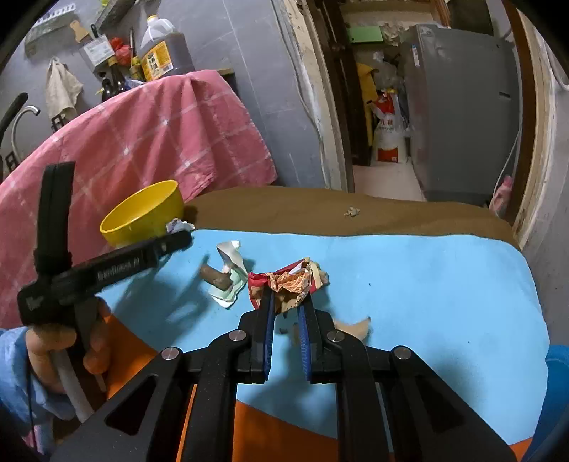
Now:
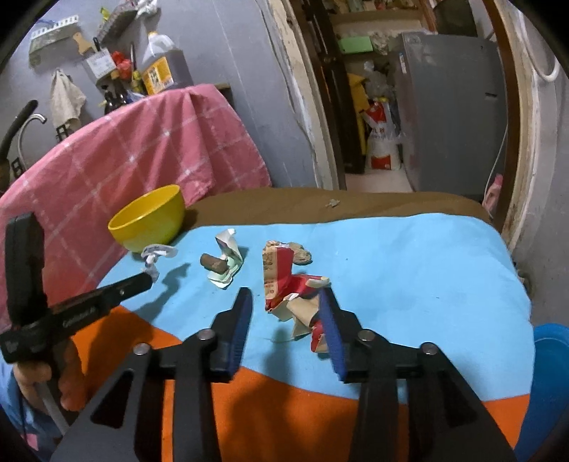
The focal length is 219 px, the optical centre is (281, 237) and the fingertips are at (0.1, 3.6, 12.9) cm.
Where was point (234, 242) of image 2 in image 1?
[238, 256]
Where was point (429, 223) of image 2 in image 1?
[459, 246]
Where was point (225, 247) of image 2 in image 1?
[229, 260]
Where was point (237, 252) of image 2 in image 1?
[242, 267]
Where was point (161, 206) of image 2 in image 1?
[158, 205]
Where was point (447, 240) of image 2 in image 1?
[478, 268]
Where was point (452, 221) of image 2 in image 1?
[483, 245]
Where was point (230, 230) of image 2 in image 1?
[234, 242]
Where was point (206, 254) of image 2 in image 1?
[207, 266]
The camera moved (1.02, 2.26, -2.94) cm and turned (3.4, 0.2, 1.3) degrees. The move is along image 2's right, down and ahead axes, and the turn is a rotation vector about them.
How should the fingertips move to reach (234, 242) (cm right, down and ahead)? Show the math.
Match in image 1: (238, 256)
Lens distortion: small
Without the rotation = (238, 256) rotated by (-3.4, -0.2, -1.3) degrees = (237, 270)
Disparity in y = 270 − 242 = 28 px
Pixels from centre = 270 − 237 = 33 px
Depth = (focal length × move down − pixels from centre × move ahead) / disparity = (219 × 2.26 − 33 × (-2.94)) / 28 = (494.94 − (-97.02)) / 28 = 591.96 / 28 = 21.1 cm
Right of the camera = (x − centre x) × depth / focal length = (234 − 281) × 21.1 / 219 = -4.5 cm
Down from the camera = (y − centre y) × depth / focal length = (242 − 237) × 21.1 / 219 = 0.5 cm
Offset = (right, down, depth) − fingertips = (-4.5, 0.5, 21.1) − (0.1, 3.6, 12.9) = (-4.6, -3.1, 8.2) cm
If I closed now, would that point be between the fingertips? no
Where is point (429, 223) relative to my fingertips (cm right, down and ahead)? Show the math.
Match in image 1: (459, 246)
Lens distortion: too large to triangulate
Depth ≈ 14.9 cm
Right of the camera ≈ 12.0 cm
Down from the camera ≈ -1.1 cm
Offset = (right, down, depth) − fingertips = (12.0, -1.1, 14.9) − (0.1, 3.6, 12.9) = (11.9, -4.7, 2.0) cm
If I closed now, would that point be between the fingertips? no
